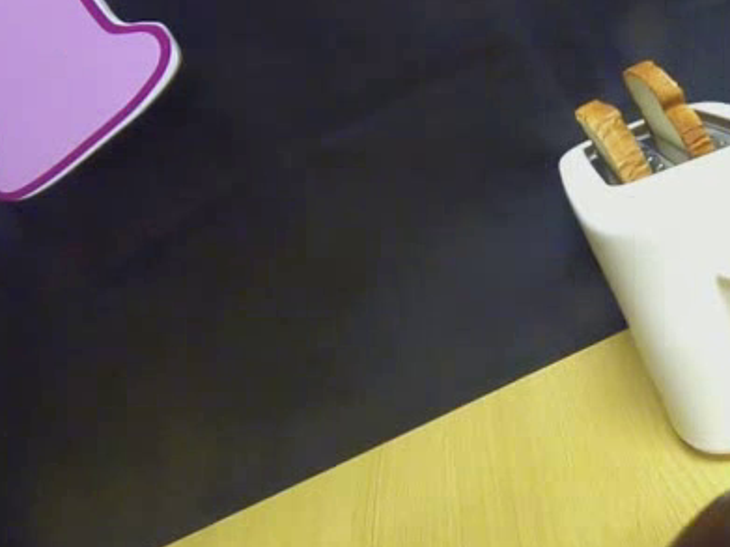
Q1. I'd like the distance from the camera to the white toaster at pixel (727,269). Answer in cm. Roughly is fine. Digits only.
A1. 21

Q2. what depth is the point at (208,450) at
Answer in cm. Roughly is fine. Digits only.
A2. 50

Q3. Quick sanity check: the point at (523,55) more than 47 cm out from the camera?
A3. no

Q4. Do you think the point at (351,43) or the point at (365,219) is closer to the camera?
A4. point at (351,43)

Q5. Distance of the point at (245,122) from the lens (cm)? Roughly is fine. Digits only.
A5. 37

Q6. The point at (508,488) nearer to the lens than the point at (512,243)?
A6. yes

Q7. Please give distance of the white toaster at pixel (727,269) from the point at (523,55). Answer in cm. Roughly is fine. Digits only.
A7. 21

